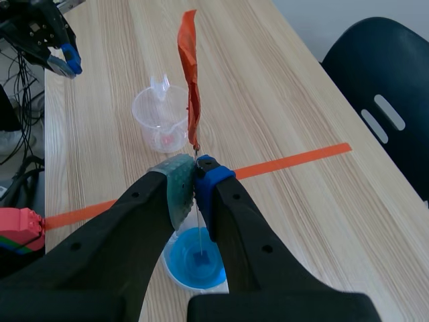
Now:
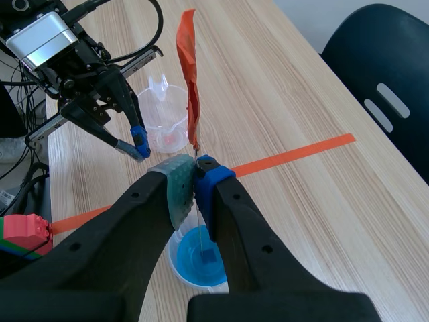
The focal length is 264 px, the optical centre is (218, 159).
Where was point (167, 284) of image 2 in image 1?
[159, 285]
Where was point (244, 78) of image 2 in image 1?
[244, 82]
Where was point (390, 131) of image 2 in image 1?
[385, 142]
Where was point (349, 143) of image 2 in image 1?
[345, 152]
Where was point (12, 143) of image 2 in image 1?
[5, 135]
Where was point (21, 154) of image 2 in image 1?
[15, 146]
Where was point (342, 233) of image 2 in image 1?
[334, 241]
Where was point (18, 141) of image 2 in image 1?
[12, 134]
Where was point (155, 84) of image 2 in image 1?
[156, 84]
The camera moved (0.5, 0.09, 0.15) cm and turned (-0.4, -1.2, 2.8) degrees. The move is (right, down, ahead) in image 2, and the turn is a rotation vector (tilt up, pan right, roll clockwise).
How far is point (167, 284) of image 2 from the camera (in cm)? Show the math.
Match in image 1: (159, 285)
Lens distortion: small
Corrected for the turn = (159, 285) rotated by (0.4, 1.2, -2.8) degrees = (171, 285)
Disparity in x = 171 - 167 = 4 px, too small to triangulate
Estimated depth ≈ 36.2 cm
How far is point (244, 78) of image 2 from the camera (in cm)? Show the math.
Match in image 1: (244, 82)
Lens distortion: small
Corrected for the turn = (244, 82) rotated by (0.4, 1.2, -2.8) degrees = (246, 79)
Disparity in x = 246 - 244 = 2 px, too small to triangulate
Estimated depth ≈ 57.3 cm
